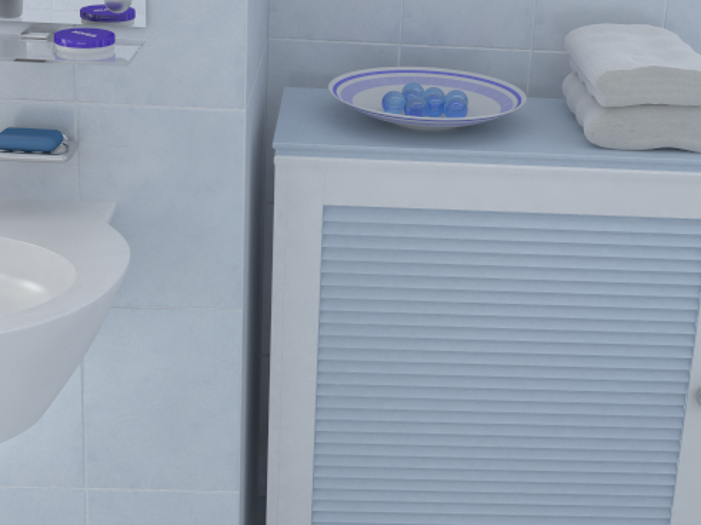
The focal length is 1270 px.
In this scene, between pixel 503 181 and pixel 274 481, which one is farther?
pixel 274 481

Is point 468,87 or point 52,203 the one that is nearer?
point 52,203

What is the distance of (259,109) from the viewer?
7.32 ft

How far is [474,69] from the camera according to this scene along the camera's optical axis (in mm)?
2411

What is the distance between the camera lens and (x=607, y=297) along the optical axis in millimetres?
2156

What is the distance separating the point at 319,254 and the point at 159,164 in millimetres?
320

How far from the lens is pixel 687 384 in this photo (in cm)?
222

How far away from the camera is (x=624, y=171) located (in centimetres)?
206

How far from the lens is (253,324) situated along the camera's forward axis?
2.35 metres

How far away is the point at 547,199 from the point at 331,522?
716 millimetres

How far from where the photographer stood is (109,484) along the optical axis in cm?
217

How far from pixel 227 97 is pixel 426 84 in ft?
1.69

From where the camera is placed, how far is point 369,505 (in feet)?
7.58

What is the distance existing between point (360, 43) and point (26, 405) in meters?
1.03

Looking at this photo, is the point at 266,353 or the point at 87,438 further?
the point at 266,353

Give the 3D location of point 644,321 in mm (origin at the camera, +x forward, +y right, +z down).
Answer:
(2171, 507, 102)

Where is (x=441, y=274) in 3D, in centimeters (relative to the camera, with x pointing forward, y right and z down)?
(213, 15, 2)

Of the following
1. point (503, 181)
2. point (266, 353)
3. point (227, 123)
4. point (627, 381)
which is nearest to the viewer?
point (227, 123)

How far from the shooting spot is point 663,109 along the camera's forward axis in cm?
204

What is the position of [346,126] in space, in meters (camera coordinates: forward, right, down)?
(2.14, -0.01, -0.23)

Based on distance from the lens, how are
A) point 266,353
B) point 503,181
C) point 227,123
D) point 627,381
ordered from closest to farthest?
1. point 227,123
2. point 503,181
3. point 627,381
4. point 266,353

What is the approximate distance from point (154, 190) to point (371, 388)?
534 millimetres

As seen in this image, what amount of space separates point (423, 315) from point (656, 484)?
54 cm
